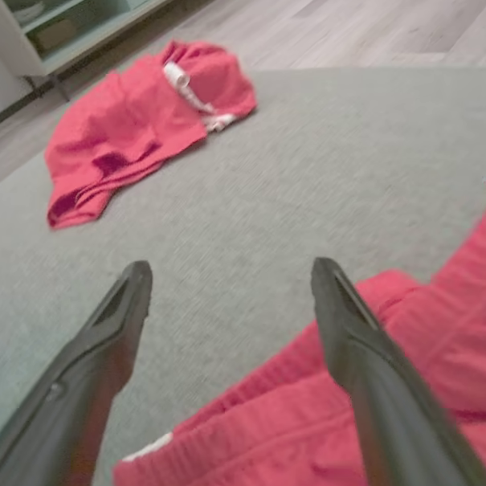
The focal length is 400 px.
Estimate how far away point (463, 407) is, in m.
0.114
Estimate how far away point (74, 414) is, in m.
0.065
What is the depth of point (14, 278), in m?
0.288
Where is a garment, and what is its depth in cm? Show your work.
Location: (130, 125)
Edges: (53, 180), (234, 56)
Size in the image = √((234 - 53)² + (180 - 56)²) = 219 px
Actual size ≈ 19.0 cm
Depth = focal length × actual size / size in the image = 400 × 19.0 / 219 = 34.7 cm
